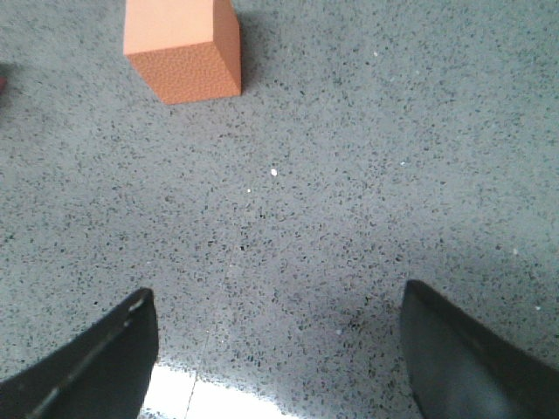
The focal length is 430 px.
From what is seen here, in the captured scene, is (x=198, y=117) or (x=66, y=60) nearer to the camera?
(x=198, y=117)

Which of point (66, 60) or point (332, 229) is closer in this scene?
point (332, 229)

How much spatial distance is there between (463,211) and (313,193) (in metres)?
0.091

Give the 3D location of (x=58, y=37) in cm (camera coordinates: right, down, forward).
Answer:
(-18.5, -13.8, 37.0)

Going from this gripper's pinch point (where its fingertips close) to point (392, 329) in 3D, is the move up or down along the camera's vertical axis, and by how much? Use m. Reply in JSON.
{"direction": "down", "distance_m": 0.042}

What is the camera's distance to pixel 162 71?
11.27 inches

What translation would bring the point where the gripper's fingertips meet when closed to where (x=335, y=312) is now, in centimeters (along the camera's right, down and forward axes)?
(3.2, 3.4, 13.7)

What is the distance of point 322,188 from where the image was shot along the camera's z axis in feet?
0.920

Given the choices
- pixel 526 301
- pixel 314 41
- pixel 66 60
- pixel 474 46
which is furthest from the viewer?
pixel 66 60

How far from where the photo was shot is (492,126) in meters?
0.273

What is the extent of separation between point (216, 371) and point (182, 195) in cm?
11.6

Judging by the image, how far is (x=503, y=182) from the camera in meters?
0.260

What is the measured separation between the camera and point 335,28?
1.050ft

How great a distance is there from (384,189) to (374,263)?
47 mm

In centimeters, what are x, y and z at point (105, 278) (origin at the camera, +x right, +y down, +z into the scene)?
(-11.4, 5.3, 28.8)

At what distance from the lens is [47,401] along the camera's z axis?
0.065 m

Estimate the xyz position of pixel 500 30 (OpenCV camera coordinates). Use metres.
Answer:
(0.152, -0.115, 0.294)

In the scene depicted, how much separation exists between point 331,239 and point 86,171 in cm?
18.8

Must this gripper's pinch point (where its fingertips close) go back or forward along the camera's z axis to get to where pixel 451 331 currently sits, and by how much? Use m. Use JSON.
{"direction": "back", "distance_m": 0.030}

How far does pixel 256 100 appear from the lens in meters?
0.312

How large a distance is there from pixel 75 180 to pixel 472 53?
0.293 meters

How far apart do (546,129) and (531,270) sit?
89 millimetres

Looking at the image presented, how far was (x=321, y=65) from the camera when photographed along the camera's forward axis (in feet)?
1.022

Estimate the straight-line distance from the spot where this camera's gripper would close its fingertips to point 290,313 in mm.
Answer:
146

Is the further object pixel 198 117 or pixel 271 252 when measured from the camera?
pixel 198 117

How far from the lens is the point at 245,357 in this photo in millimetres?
254

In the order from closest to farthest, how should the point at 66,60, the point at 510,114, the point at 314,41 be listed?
1. the point at 510,114
2. the point at 314,41
3. the point at 66,60
